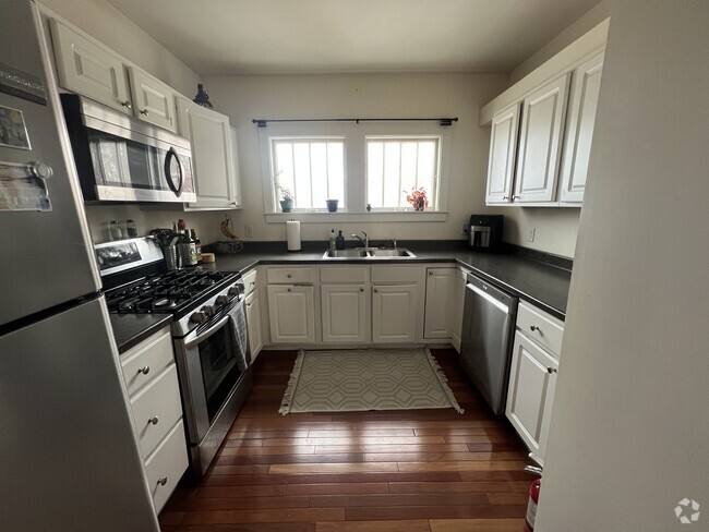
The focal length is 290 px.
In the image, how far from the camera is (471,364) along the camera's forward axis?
222 centimetres

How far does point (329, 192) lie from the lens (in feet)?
10.3

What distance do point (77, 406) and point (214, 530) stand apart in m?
1.11

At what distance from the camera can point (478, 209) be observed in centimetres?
310

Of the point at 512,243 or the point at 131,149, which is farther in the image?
the point at 512,243

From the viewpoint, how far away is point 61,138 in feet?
2.07

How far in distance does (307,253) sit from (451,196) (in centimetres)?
163

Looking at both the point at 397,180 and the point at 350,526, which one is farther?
the point at 397,180

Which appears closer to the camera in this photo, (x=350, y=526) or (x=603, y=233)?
(x=603, y=233)

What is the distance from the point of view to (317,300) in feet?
8.82

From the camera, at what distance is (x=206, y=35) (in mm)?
2154

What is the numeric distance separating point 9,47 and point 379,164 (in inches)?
109

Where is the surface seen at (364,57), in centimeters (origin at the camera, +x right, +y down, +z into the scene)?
(9, -183, 251)

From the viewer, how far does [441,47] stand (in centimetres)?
236

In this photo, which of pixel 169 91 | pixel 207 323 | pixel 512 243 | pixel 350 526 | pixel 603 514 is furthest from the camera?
pixel 512 243

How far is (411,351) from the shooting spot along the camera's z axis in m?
2.81

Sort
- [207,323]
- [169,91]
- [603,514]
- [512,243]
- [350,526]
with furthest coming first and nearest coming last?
[512,243], [169,91], [207,323], [350,526], [603,514]

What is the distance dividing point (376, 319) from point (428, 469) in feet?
4.31

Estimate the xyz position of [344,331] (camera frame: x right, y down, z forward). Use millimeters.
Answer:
(-99, 632, 2750)

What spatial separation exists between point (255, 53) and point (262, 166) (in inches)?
37.2

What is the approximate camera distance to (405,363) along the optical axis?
260cm

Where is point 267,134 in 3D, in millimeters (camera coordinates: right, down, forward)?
(-882, -1337, 2924)

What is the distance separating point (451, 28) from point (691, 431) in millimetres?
2610
